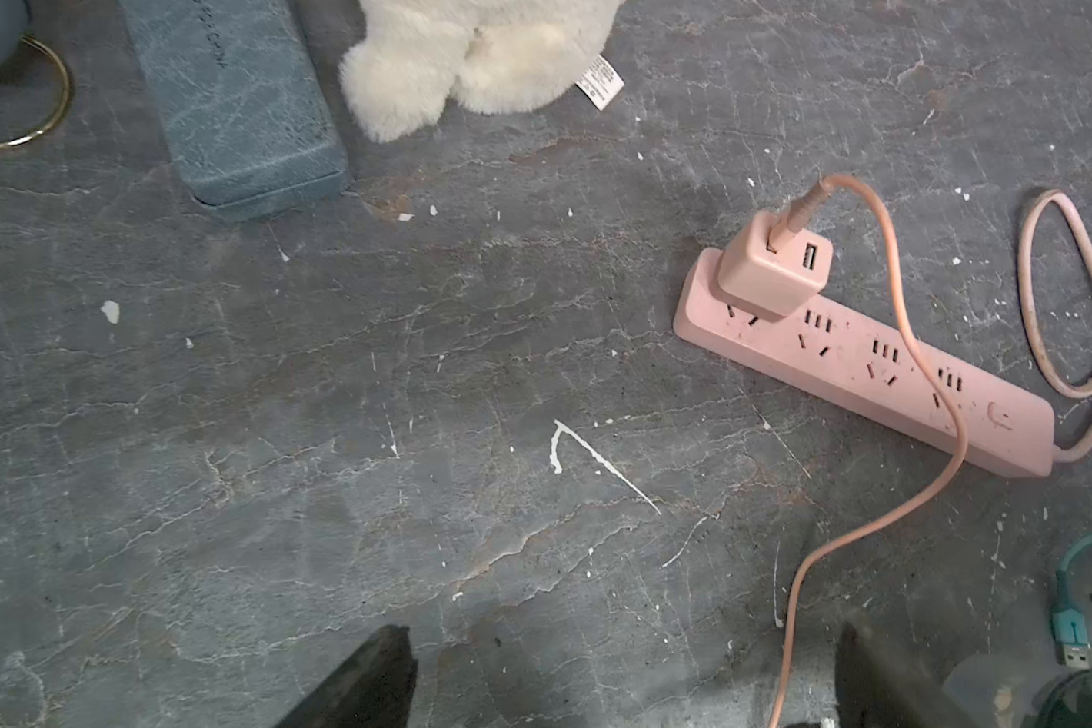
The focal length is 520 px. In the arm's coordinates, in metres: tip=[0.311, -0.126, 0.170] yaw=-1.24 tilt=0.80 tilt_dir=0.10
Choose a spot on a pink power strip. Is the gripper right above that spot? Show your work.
Pink power strip: pixel (832, 353)
Where the gripper would land: (543, 586)
Gap right in the picture ≈ 0.145 m
Gap up in the picture ≈ 0.109 m
Picture right, in the arm's axes = (cos(yaw), sin(yaw)) = (cos(-1.24), sin(-1.24)) = (0.325, -0.946)
Picture up, in the arm's axes = (-sin(yaw), cos(yaw)) = (0.946, 0.325)
Move = gap right · picture right + gap up · picture up = 0.145 · (0.325, -0.946) + 0.109 · (0.946, 0.325) = (0.150, -0.102) m
Target = tip + move = (0.311, -0.126) + (0.150, -0.102) = (0.461, -0.228) m
Distance to move = √(0.150² + (-0.102)²) = 0.181 m
Lined up (within 0.02 m)? 0.181 ≥ 0.02, so no
